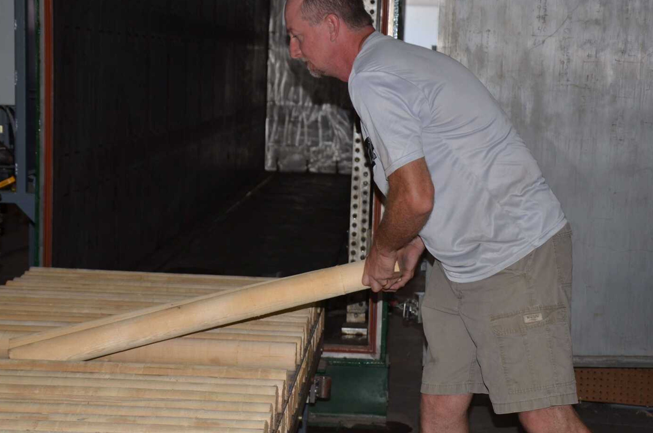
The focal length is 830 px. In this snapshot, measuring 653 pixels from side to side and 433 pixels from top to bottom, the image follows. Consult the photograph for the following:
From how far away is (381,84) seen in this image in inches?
103

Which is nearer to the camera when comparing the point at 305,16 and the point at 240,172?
the point at 305,16

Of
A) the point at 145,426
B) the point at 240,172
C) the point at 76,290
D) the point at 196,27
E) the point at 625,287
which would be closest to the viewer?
the point at 145,426

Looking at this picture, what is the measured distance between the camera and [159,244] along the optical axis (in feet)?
27.6

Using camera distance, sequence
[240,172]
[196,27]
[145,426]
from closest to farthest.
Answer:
[145,426] → [196,27] → [240,172]

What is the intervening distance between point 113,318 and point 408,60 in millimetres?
1365

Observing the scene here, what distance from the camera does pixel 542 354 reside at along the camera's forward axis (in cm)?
285

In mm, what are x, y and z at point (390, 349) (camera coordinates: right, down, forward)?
(481, 1006, 6282)

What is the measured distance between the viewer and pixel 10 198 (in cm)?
461

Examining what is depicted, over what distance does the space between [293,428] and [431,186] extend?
95 centimetres

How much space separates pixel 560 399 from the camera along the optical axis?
2.83 meters

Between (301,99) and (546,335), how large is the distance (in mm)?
12901

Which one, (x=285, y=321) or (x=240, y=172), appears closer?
(x=285, y=321)

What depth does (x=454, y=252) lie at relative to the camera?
2928 mm

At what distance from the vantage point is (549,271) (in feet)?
9.48

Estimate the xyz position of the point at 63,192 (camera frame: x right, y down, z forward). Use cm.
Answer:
(-167, -15, 530)

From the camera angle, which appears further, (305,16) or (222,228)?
(222,228)

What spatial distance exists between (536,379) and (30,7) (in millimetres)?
5930

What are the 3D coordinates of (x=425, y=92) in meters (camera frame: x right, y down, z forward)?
(0.32, -0.40, 2.70)

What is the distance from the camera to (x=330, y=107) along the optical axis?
15.5 m

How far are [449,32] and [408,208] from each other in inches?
75.7

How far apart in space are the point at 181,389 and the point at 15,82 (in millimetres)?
2983

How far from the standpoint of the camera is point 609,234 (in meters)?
4.51
